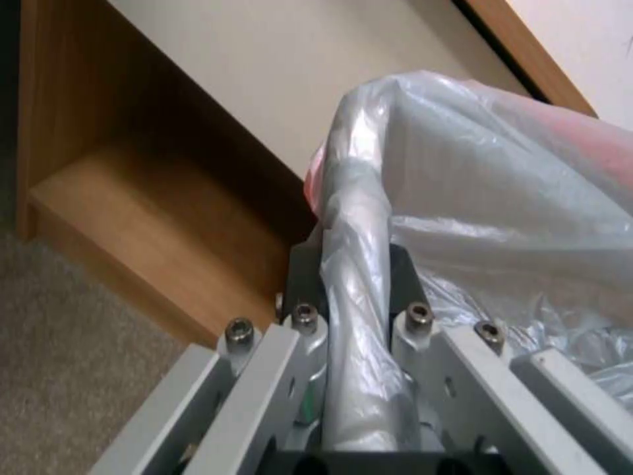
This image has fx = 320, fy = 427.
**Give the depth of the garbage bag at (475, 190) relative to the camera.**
Around 17.2 centimeters.

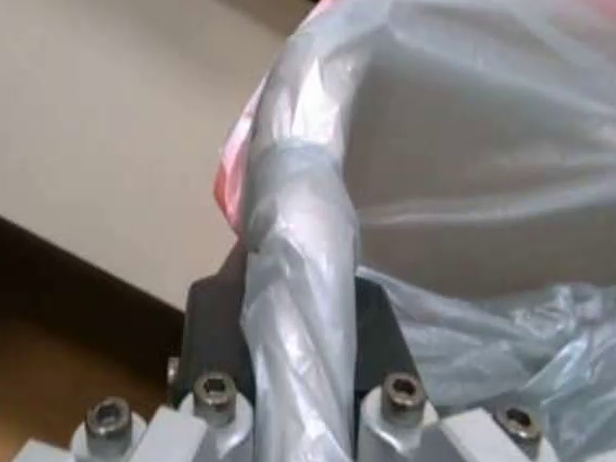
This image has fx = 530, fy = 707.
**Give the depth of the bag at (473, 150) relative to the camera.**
Around 15.9 centimeters.

